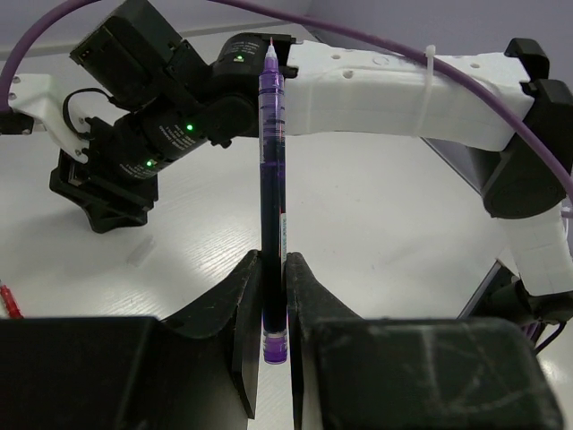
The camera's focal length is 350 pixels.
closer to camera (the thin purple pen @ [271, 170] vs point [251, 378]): point [251, 378]
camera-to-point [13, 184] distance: 40.5 centimetres
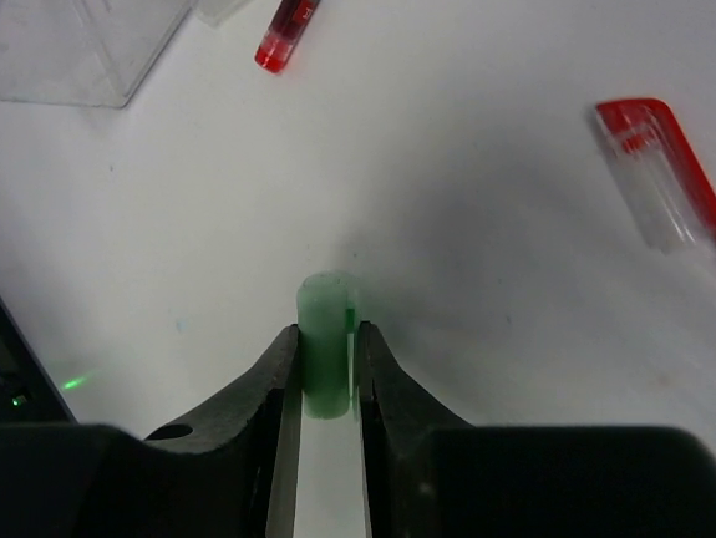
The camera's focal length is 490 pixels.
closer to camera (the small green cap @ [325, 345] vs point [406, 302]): the small green cap @ [325, 345]
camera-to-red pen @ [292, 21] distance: 14.9 centimetres
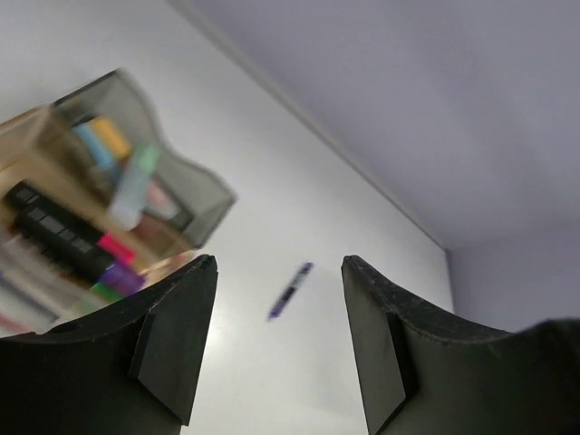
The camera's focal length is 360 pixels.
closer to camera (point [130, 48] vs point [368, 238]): point [130, 48]
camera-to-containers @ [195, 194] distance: 37.4 centimetres
